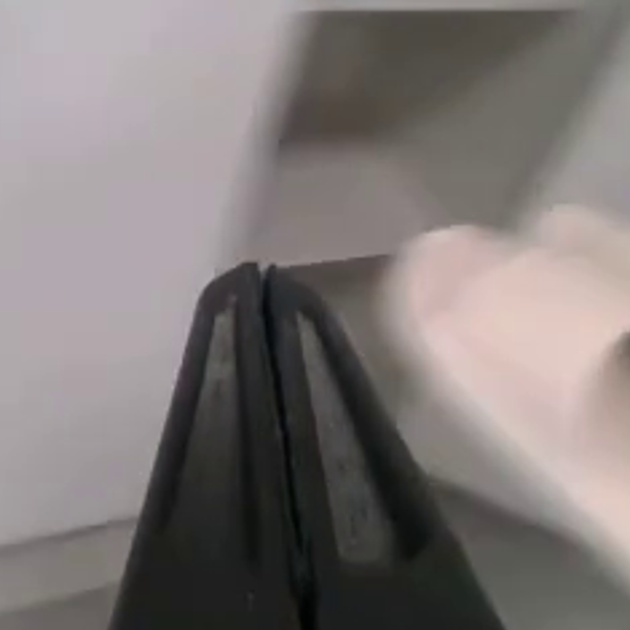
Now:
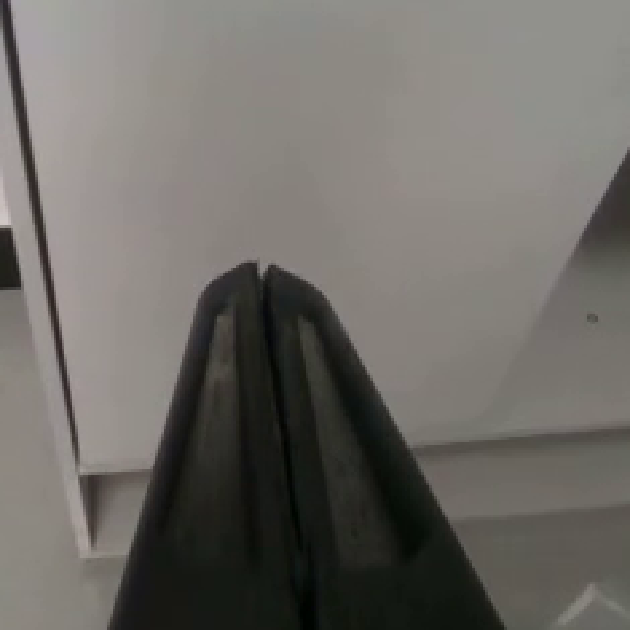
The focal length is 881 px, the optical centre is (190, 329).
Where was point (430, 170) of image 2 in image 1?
[26, 522]
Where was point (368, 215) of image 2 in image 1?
out of view
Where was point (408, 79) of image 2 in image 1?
out of view
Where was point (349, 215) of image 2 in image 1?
out of view
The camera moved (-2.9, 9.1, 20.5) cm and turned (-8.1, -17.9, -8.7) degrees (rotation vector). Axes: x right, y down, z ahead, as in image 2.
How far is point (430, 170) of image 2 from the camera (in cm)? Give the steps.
In image 1: (26, 522)
Lens distortion: small
With the camera's turn undone = (26, 522) rotated by (8.1, 17.9, 8.7) degrees = (286, 387)
Disparity in y = 387 - 170 = 217 px
Pixels from centre = 387 - 329 = 58 px
Depth = (focal length * move down - pixels from centre * move ahead) / disparity = (881 * 9.1 - 58 * 20.5) / 217 = (8017.1 - 1189) / 217 = 6828.1 / 217 = 31.5 cm
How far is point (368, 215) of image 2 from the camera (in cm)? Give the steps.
In image 1: out of view, so can't triangulate
Depth ≈ 32.8 cm
